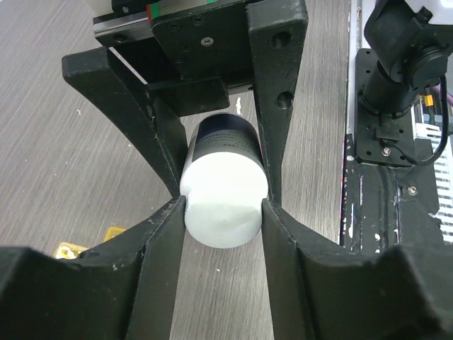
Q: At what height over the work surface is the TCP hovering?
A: I'd estimate 18.2 centimetres.
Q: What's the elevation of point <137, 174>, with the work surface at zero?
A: Its height is 0.0 centimetres.
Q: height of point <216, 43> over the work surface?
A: Its height is 23.8 centimetres.
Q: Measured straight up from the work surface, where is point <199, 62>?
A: It's 22.6 centimetres up.
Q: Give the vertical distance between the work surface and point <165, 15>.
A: Its height is 25.6 centimetres.
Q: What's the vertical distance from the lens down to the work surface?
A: The camera is at 32.3 centimetres.
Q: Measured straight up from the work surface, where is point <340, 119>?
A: Its height is 0.0 centimetres.
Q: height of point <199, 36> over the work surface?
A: Its height is 24.4 centimetres.
